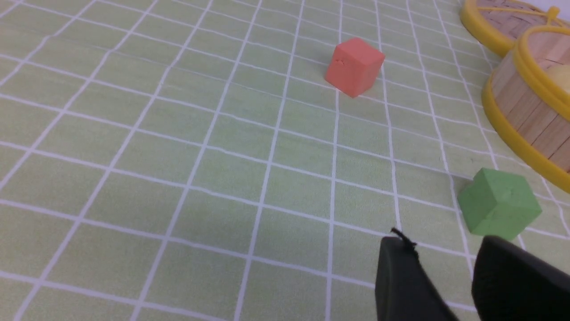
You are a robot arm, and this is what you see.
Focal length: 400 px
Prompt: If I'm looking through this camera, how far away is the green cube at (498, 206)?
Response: 10 in

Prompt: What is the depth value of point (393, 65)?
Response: 17 in

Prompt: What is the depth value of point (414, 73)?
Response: 17 in

